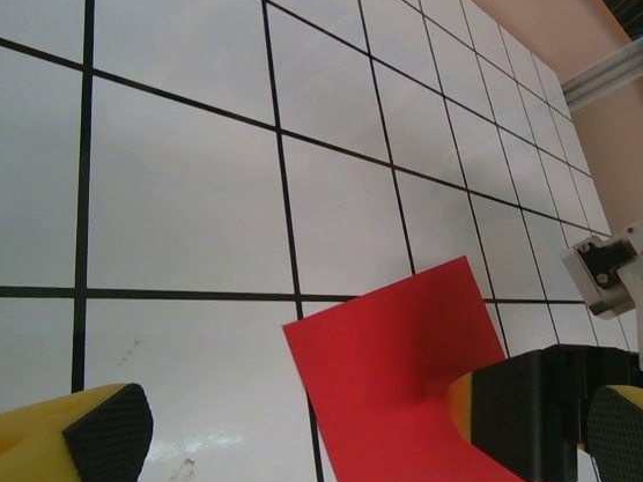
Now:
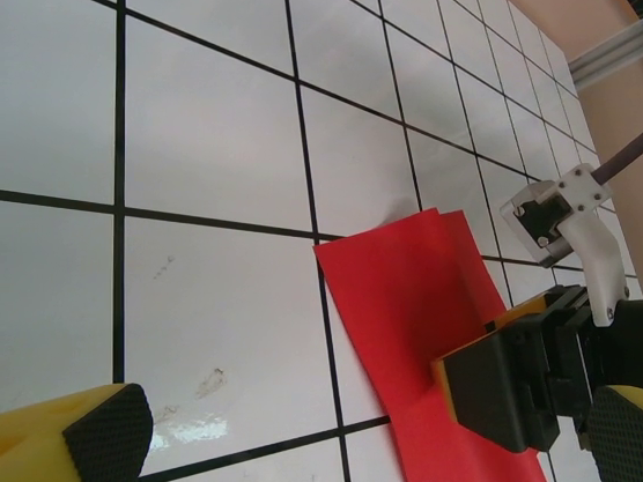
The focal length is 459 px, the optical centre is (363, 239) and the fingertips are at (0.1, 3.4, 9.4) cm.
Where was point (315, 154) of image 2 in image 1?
[297, 208]
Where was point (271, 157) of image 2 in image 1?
[249, 217]
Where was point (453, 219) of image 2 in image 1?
[455, 267]
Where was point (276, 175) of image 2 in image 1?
[255, 236]
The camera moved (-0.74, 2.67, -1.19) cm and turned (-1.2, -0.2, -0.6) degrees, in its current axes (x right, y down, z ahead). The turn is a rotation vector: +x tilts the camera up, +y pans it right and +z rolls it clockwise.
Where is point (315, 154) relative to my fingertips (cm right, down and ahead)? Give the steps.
Match in image 1: (297, 208)
Lens distortion: small
With the camera's turn undone = (297, 208) rotated by (1.2, 0.2, 0.6) degrees = (299, 198)
Parallax in y = 198 − 154 = 44 px
Pixels from centre = 198 − 239 = -41 px
Depth = (focal length × move down − pixels from centre × move ahead) / parallax = (459 × 2.67 − (-41) × (-1.19)) / 44 = (1225.53 − 48.79) / 44 = 1176.74 / 44 = 26.7 cm
Right of the camera = (x − centre x) × depth / focal length = (315 − 363) × 26.7 / 459 = -2.8 cm
Down from the camera = (y − centre y) × depth / focal length = (154 − 239) × 26.7 / 459 = -4.9 cm
Offset = (right, down, depth) − fingertips = (-2.8, -4.9, 26.7) − (0.1, 3.4, 9.4) = (-2.9, -8.3, 17.3) cm
If I closed now, would that point be between the fingertips? no
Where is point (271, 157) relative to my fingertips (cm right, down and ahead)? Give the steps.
Match in image 1: (249, 217)
Lens distortion: small
With the camera's turn undone = (249, 217) rotated by (1.2, 0.2, 0.6) degrees = (251, 206)
Parallax in y = 206 − 157 = 49 px
Pixels from centre = 206 − 239 = -33 px
Depth = (focal length × move down − pixels from centre × move ahead) / parallax = (459 × 2.67 − (-33) × (-1.19)) / 49 = (1225.53 − 39.27) / 49 = 1186.26 / 49 = 24.2 cm
Right of the camera = (x − centre x) × depth / focal length = (271 − 363) × 24.2 / 459 = -4.9 cm
Down from the camera = (y − centre y) × depth / focal length = (157 − 239) × 24.2 / 459 = -4.3 cm
Offset = (right, down, depth) − fingertips = (-4.9, -4.3, 24.2) − (0.1, 3.4, 9.4) = (-5.0, -7.7, 14.8) cm
If I closed now, would that point be between the fingertips? no
